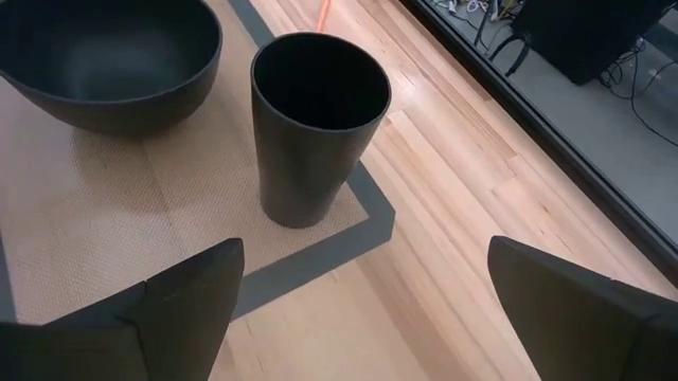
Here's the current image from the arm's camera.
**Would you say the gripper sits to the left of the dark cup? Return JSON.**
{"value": false}

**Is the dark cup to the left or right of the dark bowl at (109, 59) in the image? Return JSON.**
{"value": "right"}

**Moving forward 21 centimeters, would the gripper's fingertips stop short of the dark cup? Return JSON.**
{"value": false}

